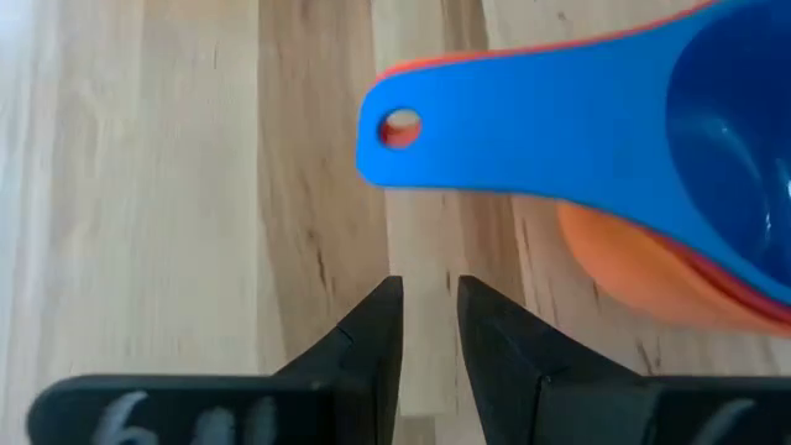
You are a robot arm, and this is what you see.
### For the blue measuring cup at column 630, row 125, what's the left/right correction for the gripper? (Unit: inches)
1.5 right

